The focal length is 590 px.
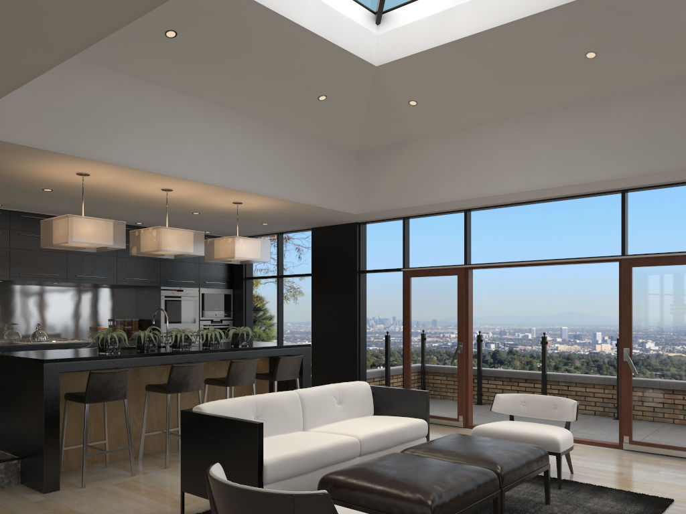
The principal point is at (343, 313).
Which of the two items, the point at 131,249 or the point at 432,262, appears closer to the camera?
the point at 131,249

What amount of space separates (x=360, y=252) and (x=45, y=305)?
454cm

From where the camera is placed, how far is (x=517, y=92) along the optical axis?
596cm

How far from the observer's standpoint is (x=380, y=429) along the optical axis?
15.4 feet

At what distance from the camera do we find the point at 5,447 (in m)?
5.17

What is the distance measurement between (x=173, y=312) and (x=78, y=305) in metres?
1.37

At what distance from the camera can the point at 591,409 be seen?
8222mm

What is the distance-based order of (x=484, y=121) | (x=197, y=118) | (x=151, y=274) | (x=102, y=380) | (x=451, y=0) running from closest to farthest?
1. (x=102, y=380)
2. (x=451, y=0)
3. (x=197, y=118)
4. (x=484, y=121)
5. (x=151, y=274)

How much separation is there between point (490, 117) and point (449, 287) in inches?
82.7

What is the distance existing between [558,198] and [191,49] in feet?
13.6

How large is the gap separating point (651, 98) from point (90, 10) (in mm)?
5012

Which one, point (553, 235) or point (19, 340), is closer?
point (553, 235)

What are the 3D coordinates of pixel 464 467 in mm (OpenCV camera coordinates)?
(758, 960, 3685)

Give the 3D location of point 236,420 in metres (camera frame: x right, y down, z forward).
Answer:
(-0.69, 0.69, 3.81)

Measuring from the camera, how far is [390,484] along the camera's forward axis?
3.37 metres

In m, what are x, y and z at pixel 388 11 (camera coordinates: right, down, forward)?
(0.45, -2.97, 5.81)

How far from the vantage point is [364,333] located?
333 inches

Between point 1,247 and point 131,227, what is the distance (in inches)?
71.7

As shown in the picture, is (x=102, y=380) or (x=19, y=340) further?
(x=19, y=340)

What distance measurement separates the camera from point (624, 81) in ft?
18.1

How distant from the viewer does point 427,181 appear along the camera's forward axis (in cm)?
707

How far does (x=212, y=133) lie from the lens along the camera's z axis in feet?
19.6

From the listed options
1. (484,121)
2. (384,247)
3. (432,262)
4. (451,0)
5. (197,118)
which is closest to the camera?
(451,0)
